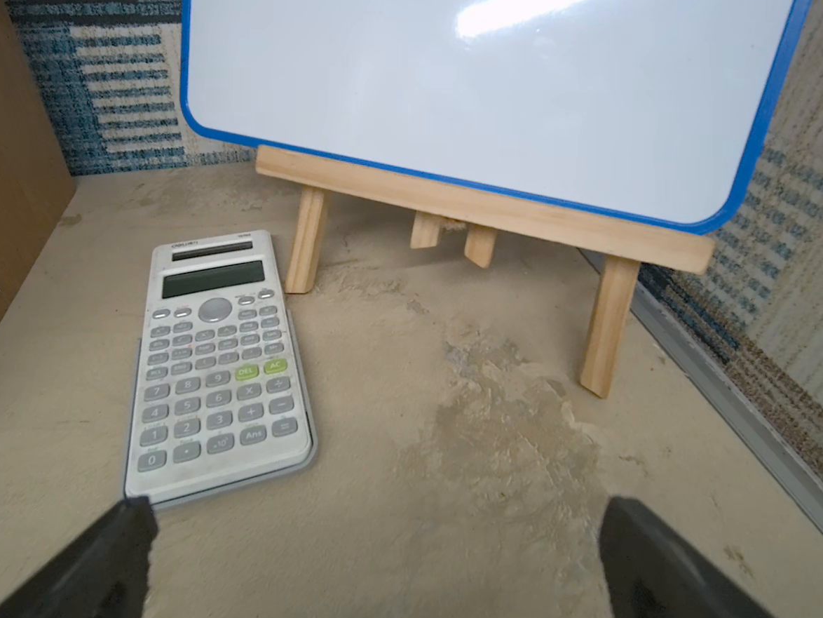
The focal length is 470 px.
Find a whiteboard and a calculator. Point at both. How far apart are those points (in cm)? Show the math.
Whiteboard: pixel (523, 19), depth ≈ 21.7 cm
Calculator: pixel (219, 428), depth ≈ 21.6 cm
Difference across the image ≈ 22.3 cm
Depth difference = 21.7 - 21.6 = 0.1 cm
Distance = √(difference across the image² + depth difference²) = √(22.3² + 0.1²) = 22.3 cm
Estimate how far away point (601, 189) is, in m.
0.221
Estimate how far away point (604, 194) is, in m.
0.221
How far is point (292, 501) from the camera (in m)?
0.208
